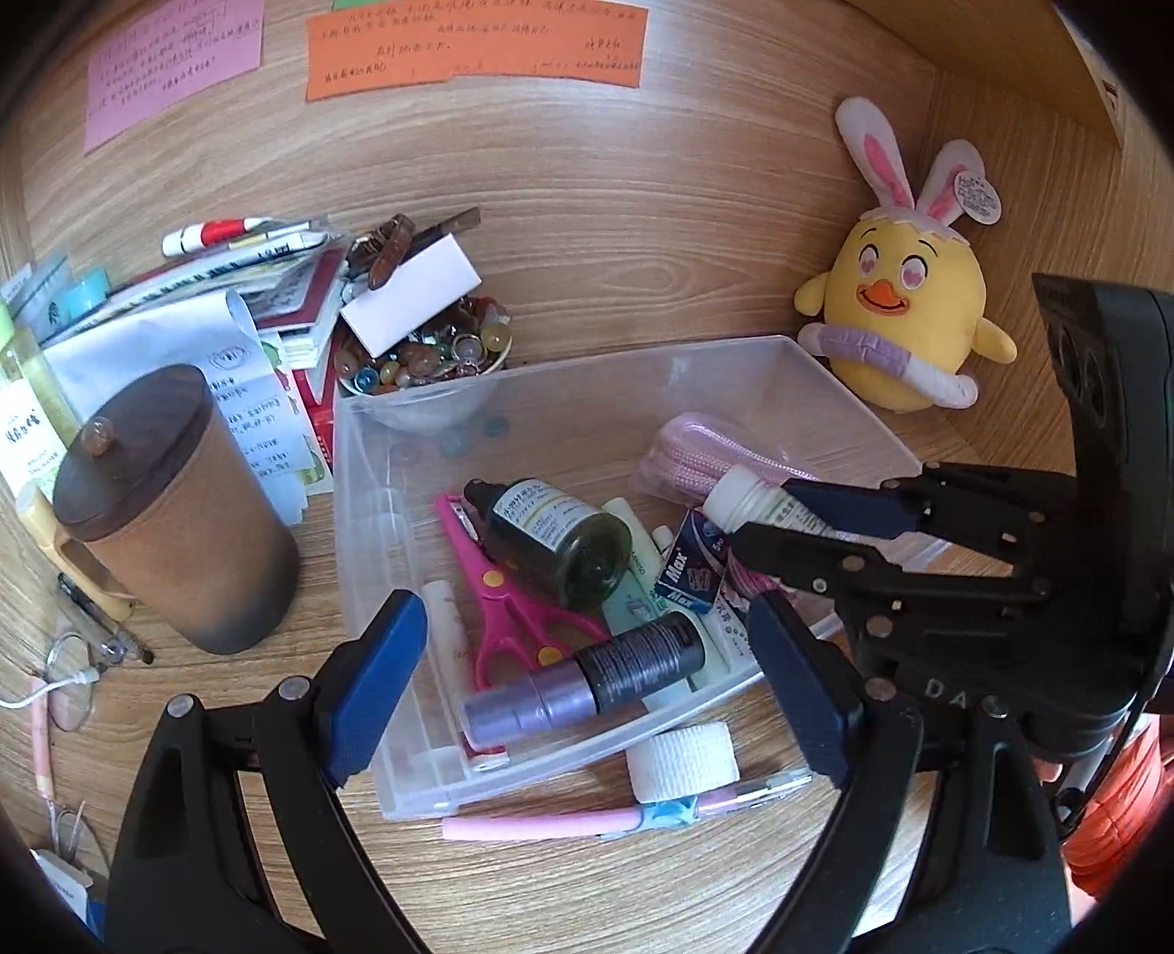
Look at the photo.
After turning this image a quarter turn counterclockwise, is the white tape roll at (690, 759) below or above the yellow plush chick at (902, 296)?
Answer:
below
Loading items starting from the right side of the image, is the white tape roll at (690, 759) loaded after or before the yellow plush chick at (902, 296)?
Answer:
after
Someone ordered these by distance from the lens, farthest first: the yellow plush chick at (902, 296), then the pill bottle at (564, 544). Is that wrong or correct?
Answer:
correct
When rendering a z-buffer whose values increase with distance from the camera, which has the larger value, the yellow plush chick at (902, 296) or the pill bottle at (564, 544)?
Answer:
the yellow plush chick
